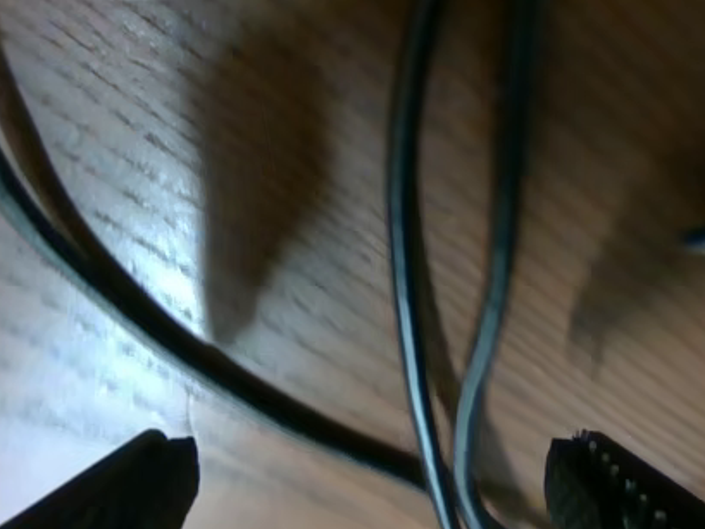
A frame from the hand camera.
(1) Need to know if the surface at x=242, y=64 is further from the camera than the surface at x=424, y=385.
Solution: No
(2) Need to know if the surface at x=359, y=283 is further from the camera than the surface at x=255, y=16.
Solution: Yes
(3) Need to know if the surface at x=423, y=488 is further from the camera than the surface at x=311, y=118.
Solution: Yes
(4) Could you work out the distance between the surface at x=623, y=379 and the surface at x=255, y=16?
Solution: 3.9 inches
(5) From the camera, how far is the surface at x=623, y=379?
Solution: 4.5 inches
(6) Work out how far the surface at x=359, y=283 is from the surface at x=424, y=385.
Solution: 1.1 inches
